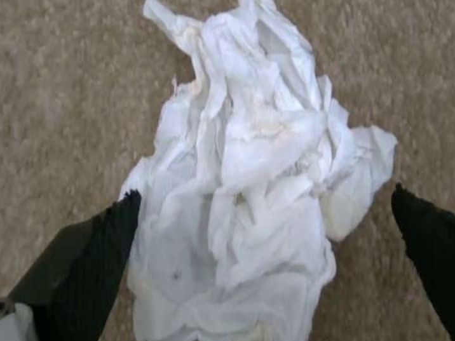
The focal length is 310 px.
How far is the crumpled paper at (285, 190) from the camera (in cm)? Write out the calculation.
True size ≈ 9.3 cm
Edges: (130, 172), (371, 201)
Size in the image = √((371 − 130)² + (201 − 172)²) = 243 px
Depth = focal length × true size / size in the image = 310 × 9.3 / 243 = 11.9 cm
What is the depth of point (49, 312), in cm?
6.8
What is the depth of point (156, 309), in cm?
10.4
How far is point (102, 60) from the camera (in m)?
0.136
